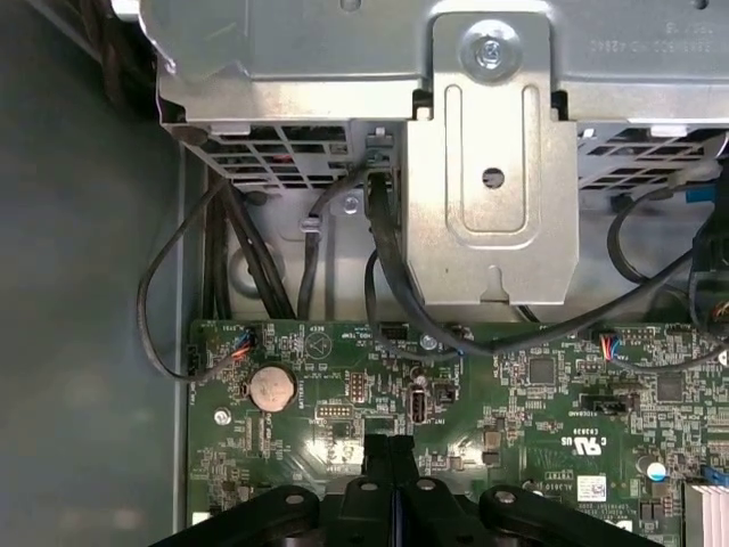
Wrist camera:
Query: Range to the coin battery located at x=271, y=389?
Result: 0.201 m
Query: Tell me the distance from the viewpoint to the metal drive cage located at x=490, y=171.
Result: 0.128 m
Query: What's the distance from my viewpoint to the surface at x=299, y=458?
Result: 0.206 m
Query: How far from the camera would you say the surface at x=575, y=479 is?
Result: 0.203 m
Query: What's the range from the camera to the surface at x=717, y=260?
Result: 0.153 m
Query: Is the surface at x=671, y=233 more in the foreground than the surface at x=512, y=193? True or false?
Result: false
